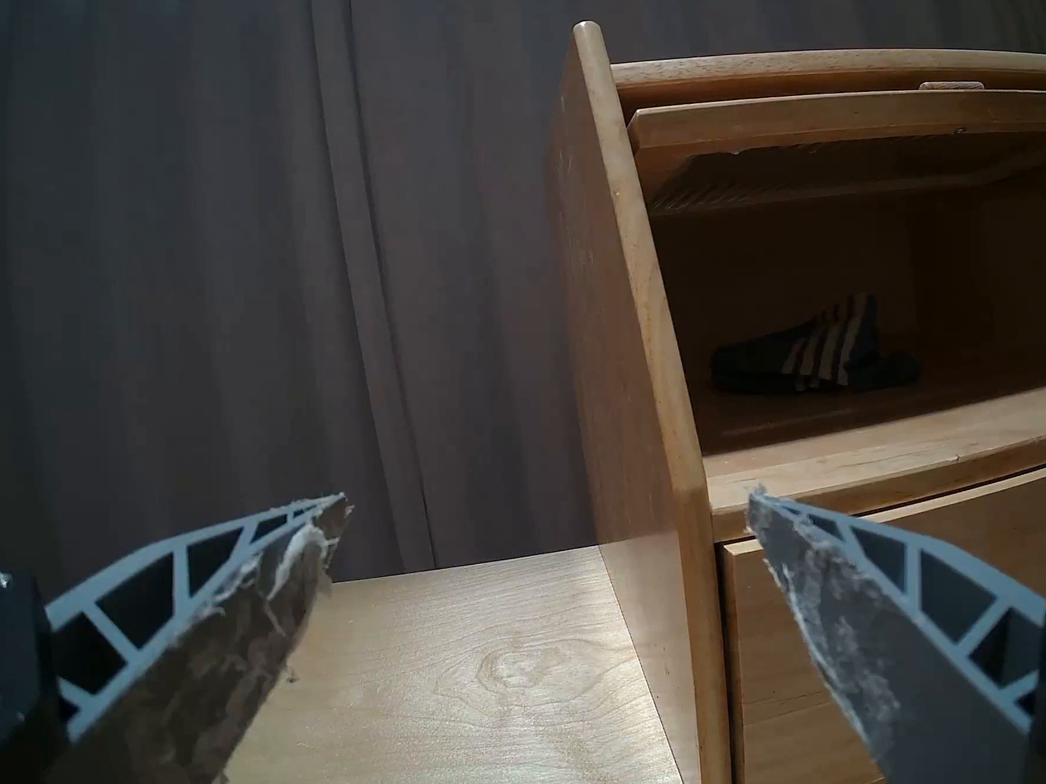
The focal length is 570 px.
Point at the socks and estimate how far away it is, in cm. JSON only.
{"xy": [813, 359], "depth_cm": 37.8}
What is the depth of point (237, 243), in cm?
100.6
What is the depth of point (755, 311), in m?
0.587
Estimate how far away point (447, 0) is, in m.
1.070
